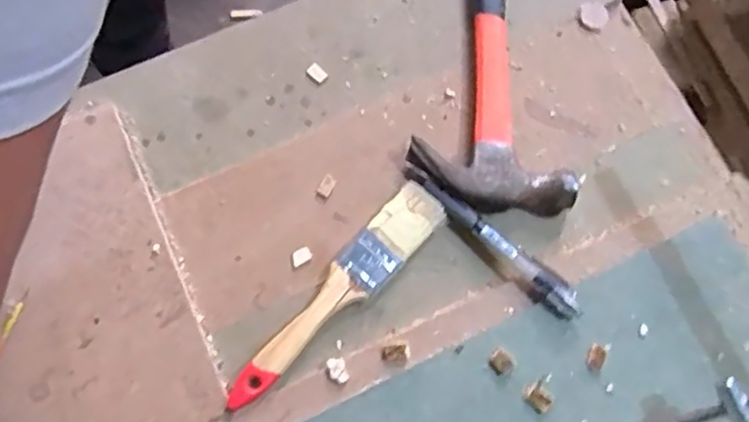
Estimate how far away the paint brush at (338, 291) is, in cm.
38.9
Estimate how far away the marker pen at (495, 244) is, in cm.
39.5
